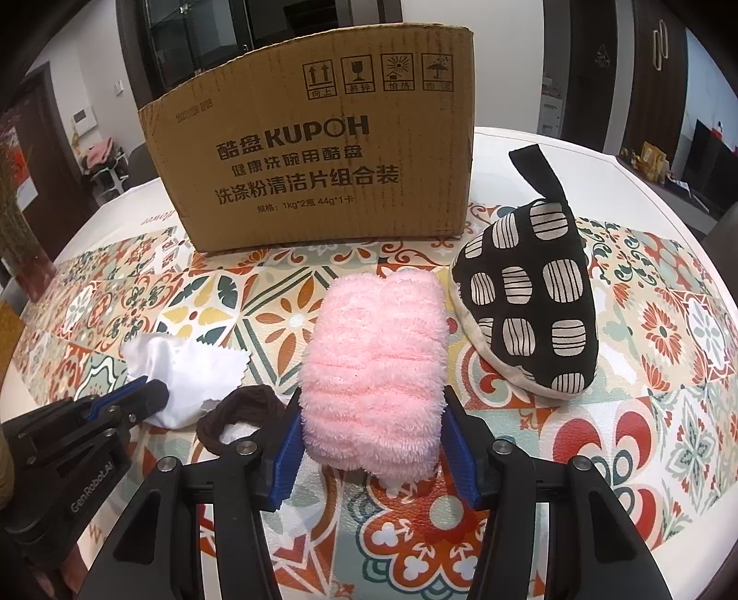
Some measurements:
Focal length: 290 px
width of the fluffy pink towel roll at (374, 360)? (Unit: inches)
about 2.1 in
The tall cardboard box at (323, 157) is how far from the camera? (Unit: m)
about 0.155 m
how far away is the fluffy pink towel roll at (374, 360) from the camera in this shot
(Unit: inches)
about 3.8 in
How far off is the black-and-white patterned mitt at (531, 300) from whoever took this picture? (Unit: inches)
about 4.3 in
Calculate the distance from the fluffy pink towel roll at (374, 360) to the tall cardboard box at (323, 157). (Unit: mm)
about 132 mm
